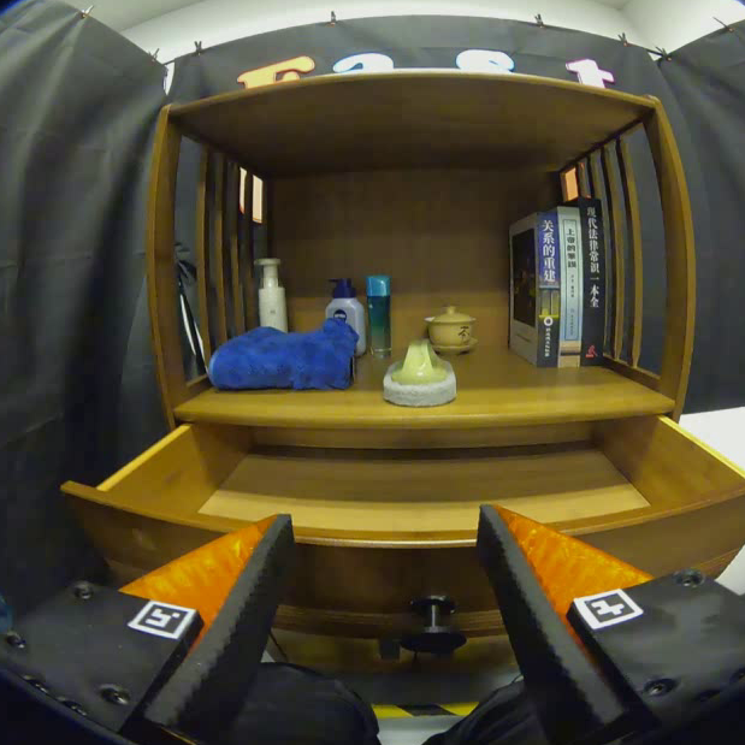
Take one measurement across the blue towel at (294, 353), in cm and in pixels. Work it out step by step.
Real span: about 16.3 cm
Opposite edges: (214, 353), (354, 353)
Span in pixels = 354 - 214 = 140 px
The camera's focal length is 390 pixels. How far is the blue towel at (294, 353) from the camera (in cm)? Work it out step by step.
Depth = focal length * real span / span in pixels = 390 * 16.3 / 140 = 45.4 cm
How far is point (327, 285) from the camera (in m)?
0.697
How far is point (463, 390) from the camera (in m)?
0.429
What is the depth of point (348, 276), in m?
0.690
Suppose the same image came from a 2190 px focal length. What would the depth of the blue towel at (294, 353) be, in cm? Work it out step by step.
Depth = focal length * real span / span in pixels = 2190 * 16.3 / 140 = 255.0 cm
